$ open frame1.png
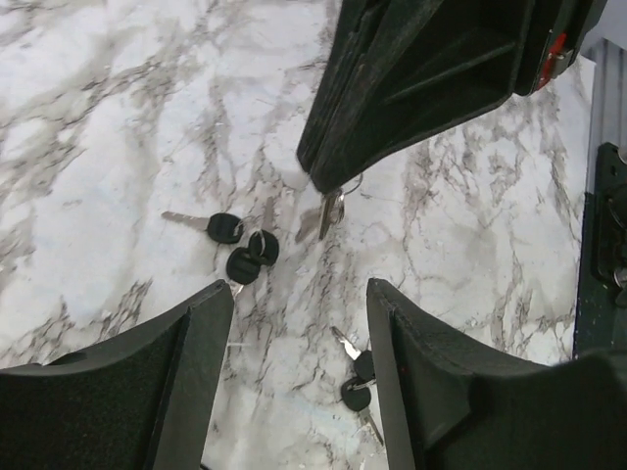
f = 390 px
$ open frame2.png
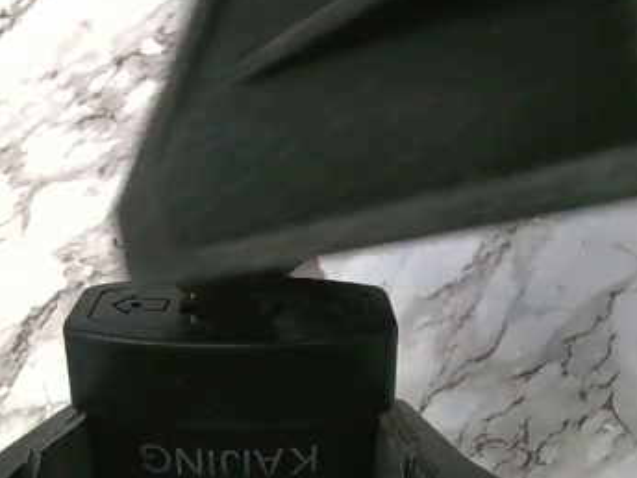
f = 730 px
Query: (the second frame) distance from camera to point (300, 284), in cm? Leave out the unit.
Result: 13.1
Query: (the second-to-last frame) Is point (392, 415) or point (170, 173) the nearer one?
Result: point (392, 415)
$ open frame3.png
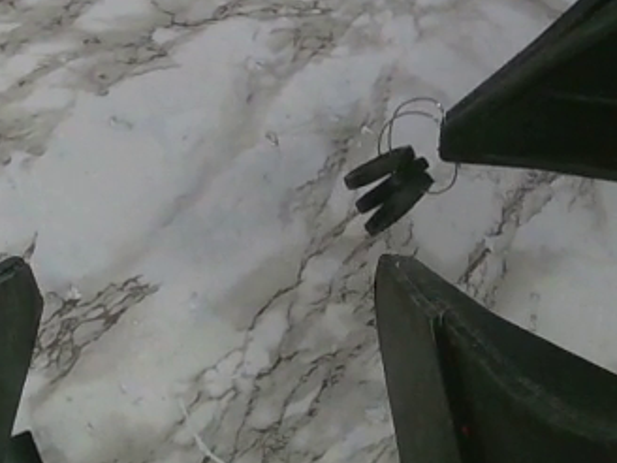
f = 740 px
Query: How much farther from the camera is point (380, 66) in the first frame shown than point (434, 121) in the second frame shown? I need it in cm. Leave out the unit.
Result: 3.7
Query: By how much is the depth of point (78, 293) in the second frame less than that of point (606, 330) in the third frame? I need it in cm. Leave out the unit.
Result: 10.7
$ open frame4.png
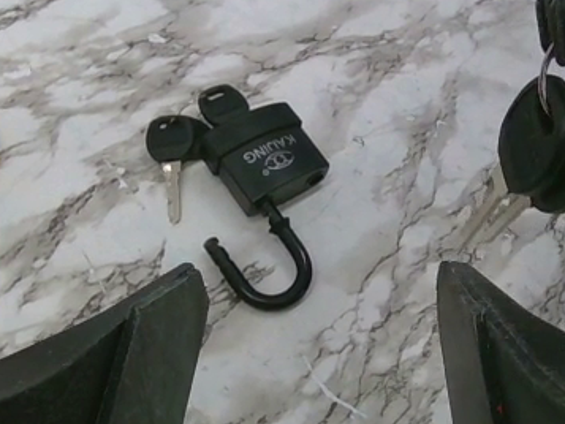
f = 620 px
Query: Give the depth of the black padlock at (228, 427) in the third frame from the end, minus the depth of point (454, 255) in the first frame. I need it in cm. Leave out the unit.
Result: -25.0
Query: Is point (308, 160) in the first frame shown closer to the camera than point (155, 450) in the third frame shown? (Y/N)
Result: Y
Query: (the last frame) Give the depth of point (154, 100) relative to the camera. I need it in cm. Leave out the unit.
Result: 38.4
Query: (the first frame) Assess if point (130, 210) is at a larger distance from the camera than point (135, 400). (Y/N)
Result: Y
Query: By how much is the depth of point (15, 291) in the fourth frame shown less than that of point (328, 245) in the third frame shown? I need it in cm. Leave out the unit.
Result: 6.1
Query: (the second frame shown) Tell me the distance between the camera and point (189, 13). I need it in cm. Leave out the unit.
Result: 9.5
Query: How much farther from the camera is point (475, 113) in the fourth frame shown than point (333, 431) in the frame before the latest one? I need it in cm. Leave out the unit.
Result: 5.9
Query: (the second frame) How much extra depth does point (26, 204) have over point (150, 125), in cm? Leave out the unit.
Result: 23.8
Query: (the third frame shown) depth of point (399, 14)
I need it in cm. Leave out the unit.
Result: 45.4
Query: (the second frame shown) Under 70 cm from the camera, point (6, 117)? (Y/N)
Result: Y
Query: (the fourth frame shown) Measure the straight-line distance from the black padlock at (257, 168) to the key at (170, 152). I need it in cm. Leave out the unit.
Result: 5.3
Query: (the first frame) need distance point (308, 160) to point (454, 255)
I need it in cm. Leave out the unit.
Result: 27.1
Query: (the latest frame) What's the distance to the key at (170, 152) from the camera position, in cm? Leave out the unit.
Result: 34.7
